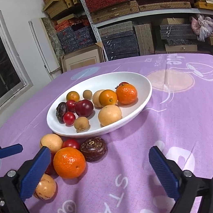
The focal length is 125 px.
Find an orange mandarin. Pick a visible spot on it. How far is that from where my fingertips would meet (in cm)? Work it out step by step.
Where the fingertips would meet: pixel (100, 147), depth ~ 12.9 cm
Orange mandarin: pixel (126, 93), depth ~ 24.6 cm
Forward = object depth - fingertip depth = 24.6 - 12.9 = 11.7 cm
Right of the fingertips ~ 5.2 cm
Down from the fingertips ~ -7.6 cm
Total distance = sqrt(forward**2 + right**2 + down**2) = sqrt(11.7**2 + 5.2**2 + (-7.6)**2) = 14.9 cm
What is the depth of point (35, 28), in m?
1.18
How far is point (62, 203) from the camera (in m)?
0.14
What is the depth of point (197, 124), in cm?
16.8
